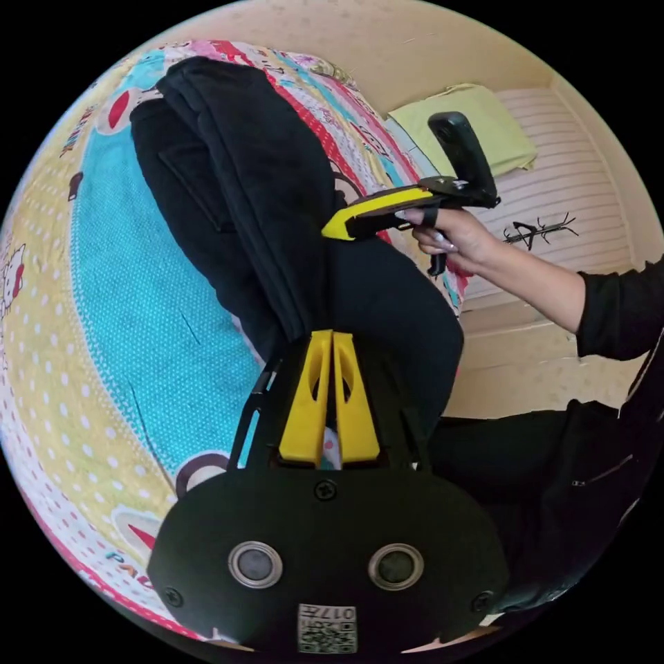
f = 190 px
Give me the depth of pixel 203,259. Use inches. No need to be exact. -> 4 in
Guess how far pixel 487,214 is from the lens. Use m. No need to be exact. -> 1.07 m
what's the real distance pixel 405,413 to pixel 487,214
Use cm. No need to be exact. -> 188 cm
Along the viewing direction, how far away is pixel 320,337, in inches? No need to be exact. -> 4 in
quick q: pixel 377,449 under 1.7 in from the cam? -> No
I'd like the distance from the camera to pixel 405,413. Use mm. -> 74 mm
